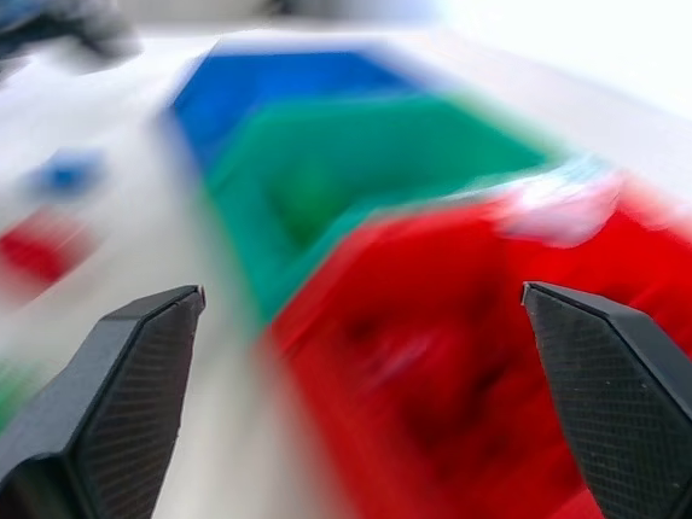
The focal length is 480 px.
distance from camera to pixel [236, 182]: 25.7 cm
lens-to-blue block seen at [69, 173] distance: 31.1 cm
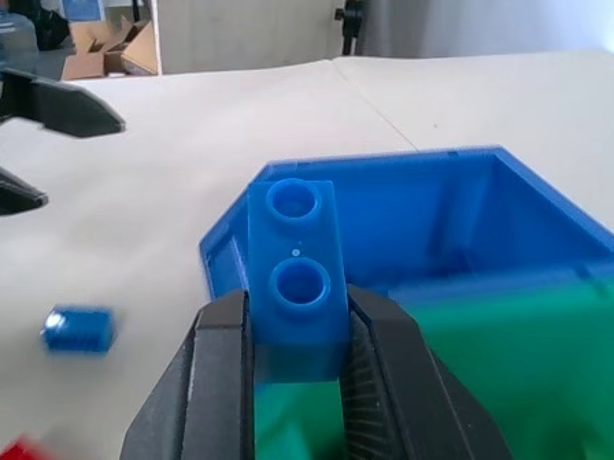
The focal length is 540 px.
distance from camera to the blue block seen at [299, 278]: 9.2 cm
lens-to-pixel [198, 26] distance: 99.2 cm
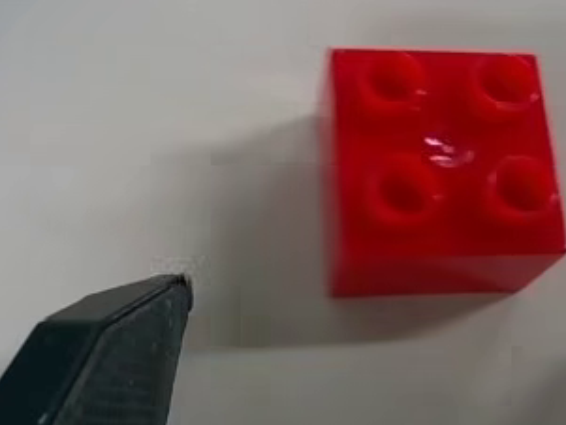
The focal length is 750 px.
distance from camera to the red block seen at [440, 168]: 9.7 cm
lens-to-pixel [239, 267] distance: 11.2 cm
